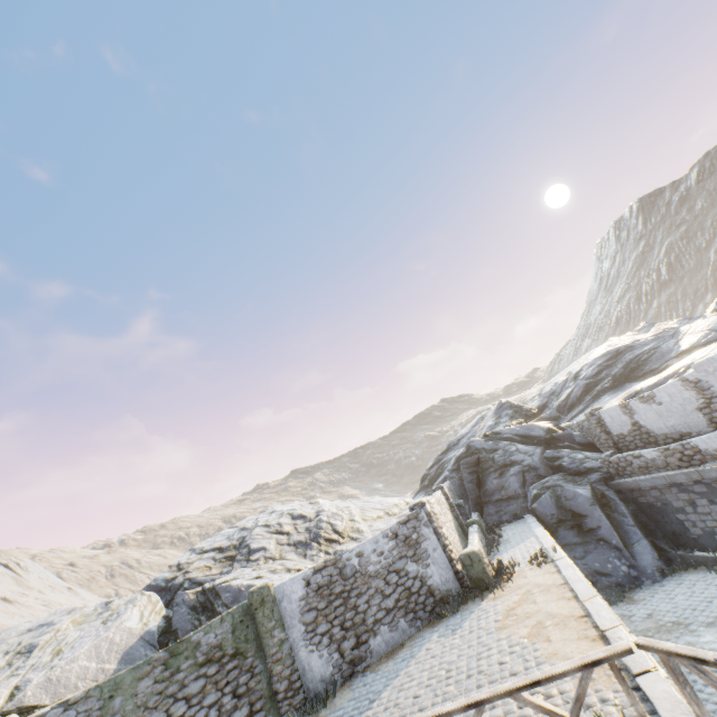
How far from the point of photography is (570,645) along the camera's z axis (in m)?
6.84

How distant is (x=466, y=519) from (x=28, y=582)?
71395 mm

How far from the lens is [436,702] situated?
7.14 m

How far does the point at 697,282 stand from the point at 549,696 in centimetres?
10573

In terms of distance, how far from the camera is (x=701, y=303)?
76.4 m

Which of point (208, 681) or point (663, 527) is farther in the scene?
point (663, 527)

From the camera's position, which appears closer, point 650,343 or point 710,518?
point 710,518

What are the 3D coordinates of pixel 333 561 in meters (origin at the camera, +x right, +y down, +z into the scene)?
(-0.80, 6.47, 11.41)

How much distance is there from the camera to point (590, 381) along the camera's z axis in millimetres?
26938

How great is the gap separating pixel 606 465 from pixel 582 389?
1101 cm

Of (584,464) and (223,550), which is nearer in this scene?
(584,464)

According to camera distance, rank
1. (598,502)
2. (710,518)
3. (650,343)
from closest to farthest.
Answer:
1. (710,518)
2. (598,502)
3. (650,343)

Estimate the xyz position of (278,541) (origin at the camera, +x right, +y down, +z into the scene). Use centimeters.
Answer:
(-419, 957, 1873)

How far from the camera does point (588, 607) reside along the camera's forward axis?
24.7 feet

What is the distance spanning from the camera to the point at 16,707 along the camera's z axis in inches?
373

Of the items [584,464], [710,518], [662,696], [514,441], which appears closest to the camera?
[662,696]

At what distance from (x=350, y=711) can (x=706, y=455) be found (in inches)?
562

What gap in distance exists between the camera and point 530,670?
6.72 metres

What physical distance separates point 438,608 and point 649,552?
31.5ft

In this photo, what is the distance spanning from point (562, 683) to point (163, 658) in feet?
31.2

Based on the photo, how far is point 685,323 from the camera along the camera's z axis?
88.0ft

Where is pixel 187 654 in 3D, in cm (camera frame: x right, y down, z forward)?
(-455, 789, 955)

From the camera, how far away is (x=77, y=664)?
1077cm
